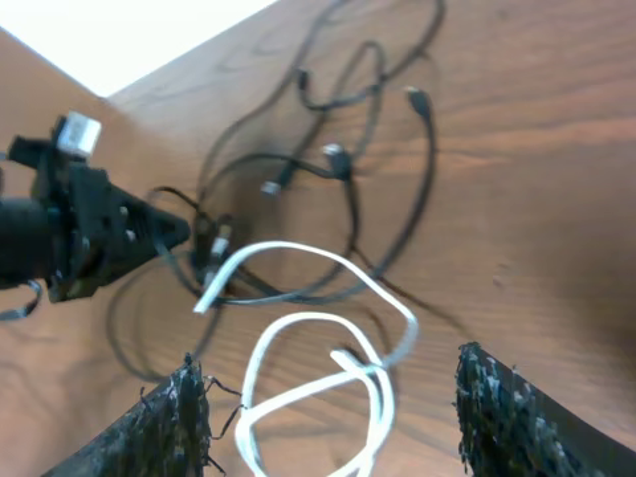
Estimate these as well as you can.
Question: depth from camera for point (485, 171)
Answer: Estimated at 0.272 metres.

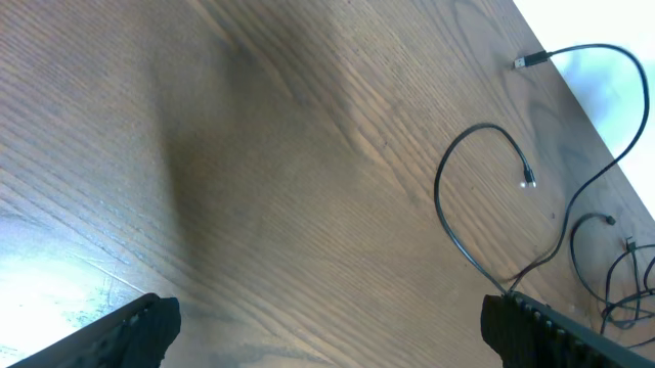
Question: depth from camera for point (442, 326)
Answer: Estimated at 0.392 metres.

